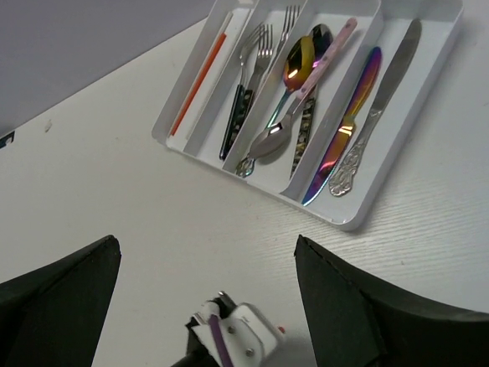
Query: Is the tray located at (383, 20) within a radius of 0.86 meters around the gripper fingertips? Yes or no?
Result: Yes
